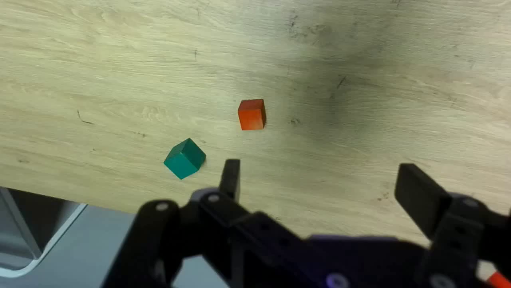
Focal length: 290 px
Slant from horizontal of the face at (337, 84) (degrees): 0
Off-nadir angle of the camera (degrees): 36
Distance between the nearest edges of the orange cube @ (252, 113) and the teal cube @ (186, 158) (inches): 4.6
